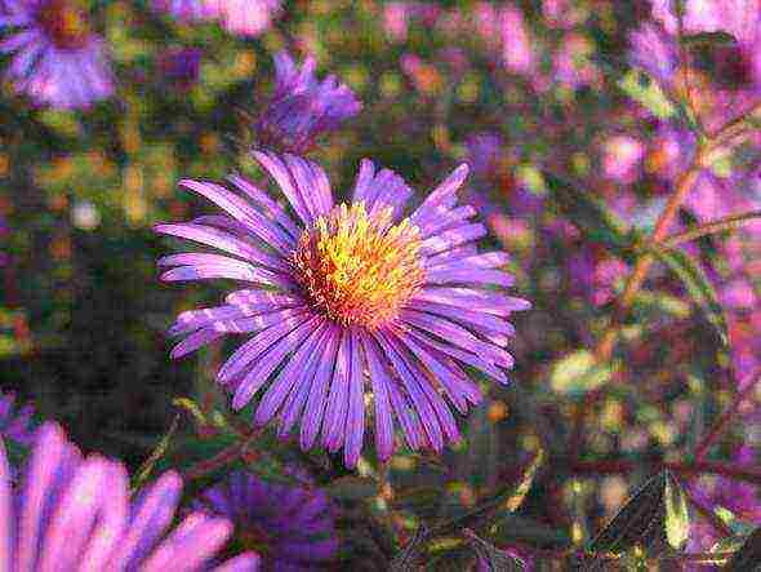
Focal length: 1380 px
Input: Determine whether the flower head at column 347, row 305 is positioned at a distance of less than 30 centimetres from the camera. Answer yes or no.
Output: yes
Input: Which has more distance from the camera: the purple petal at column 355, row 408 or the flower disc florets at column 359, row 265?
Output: the flower disc florets
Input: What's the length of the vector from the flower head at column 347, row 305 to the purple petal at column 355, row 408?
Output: 2.0 centimetres
